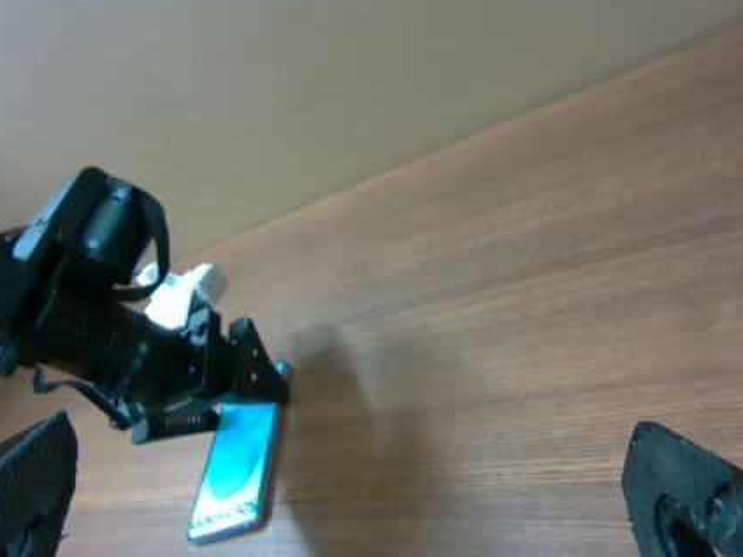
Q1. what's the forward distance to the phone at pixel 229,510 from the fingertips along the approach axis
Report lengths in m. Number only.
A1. 0.215

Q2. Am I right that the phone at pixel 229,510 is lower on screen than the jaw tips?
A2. yes

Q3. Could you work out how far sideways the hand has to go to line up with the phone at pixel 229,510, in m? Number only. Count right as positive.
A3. -0.088

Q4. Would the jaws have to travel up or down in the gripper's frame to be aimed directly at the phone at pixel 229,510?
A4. down

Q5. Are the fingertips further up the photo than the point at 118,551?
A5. yes

